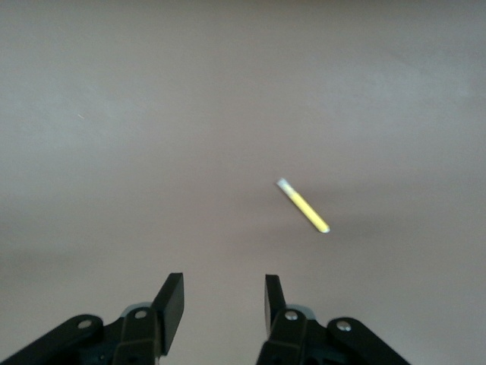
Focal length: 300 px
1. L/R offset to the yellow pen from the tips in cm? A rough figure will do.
right by 12
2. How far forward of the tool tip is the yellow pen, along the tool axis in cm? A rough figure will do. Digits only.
37
